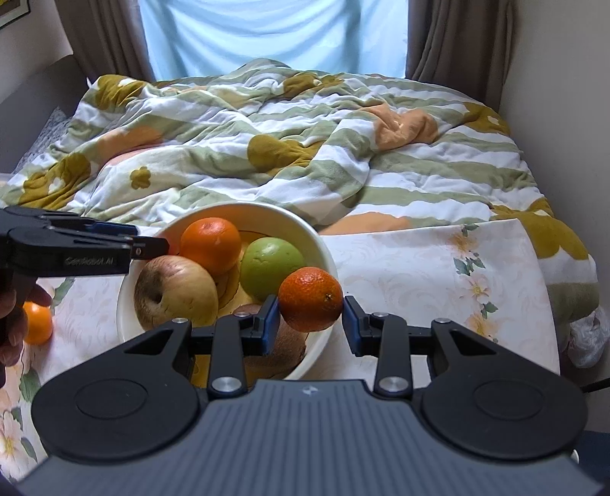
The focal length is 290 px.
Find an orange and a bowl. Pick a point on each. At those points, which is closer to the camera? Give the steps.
Orange: at (310, 297), depth ≈ 12.3 cm
Bowl: at (272, 221), depth ≈ 26.8 cm
Comparison: 12.3 < 26.8
Closer: orange
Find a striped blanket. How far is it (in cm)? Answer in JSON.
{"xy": [352, 152], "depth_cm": 59.6}
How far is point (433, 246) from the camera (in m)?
0.28
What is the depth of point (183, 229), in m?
0.27
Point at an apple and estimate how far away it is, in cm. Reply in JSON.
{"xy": [174, 286], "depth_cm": 17.9}
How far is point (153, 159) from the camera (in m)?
0.63
